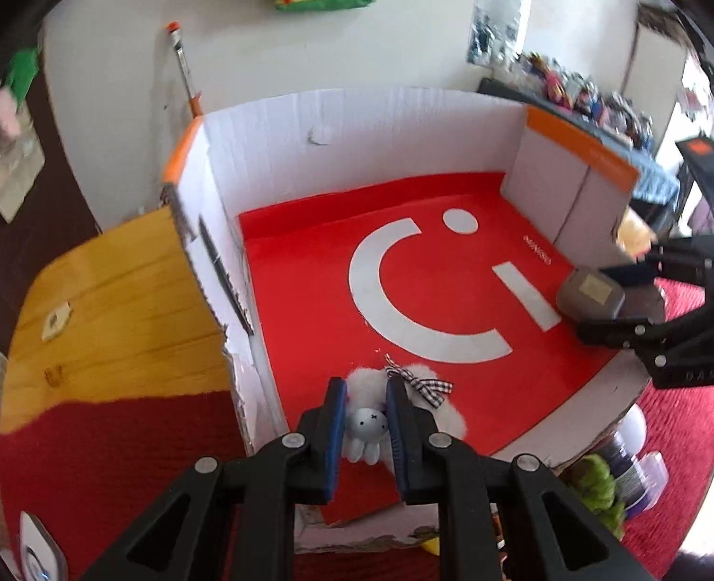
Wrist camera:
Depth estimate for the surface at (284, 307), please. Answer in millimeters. 177 mm.
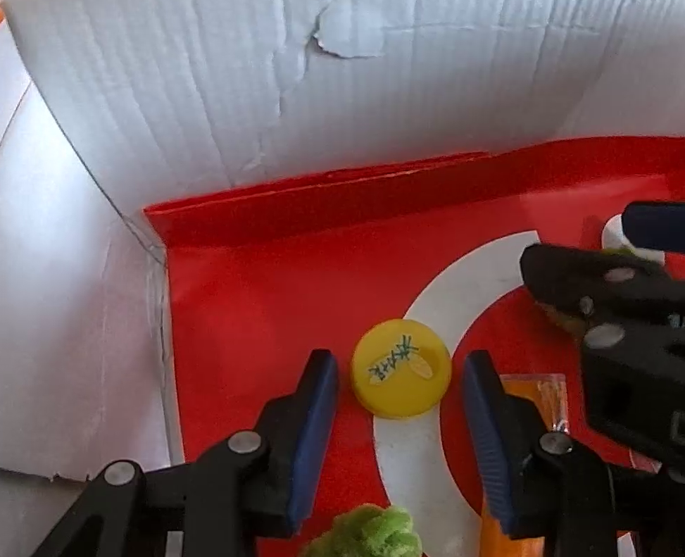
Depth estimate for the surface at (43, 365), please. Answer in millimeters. 75 mm.
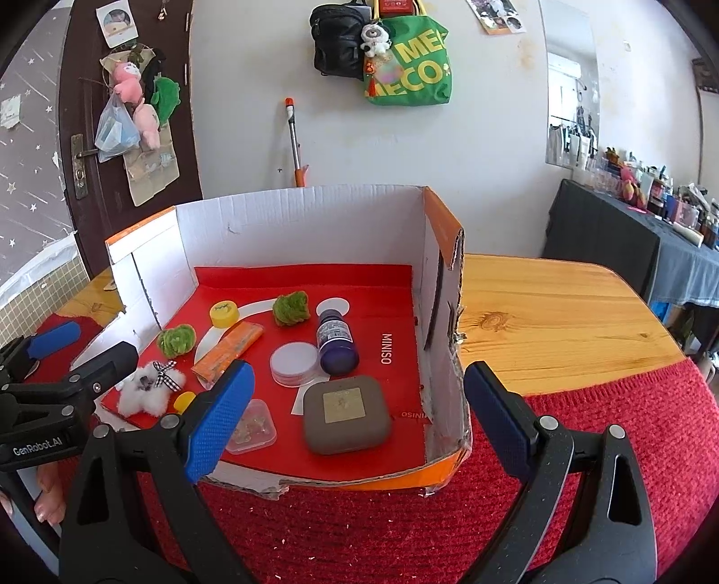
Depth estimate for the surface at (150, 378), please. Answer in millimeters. 163 mm.
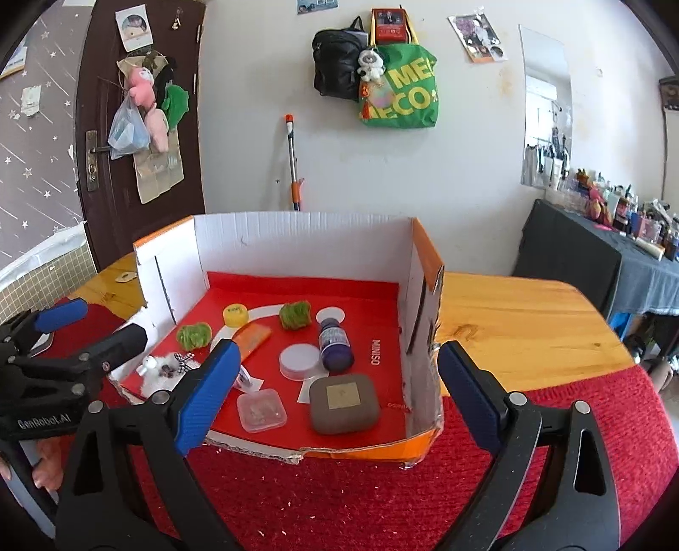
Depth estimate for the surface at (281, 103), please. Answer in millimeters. 1077 mm.
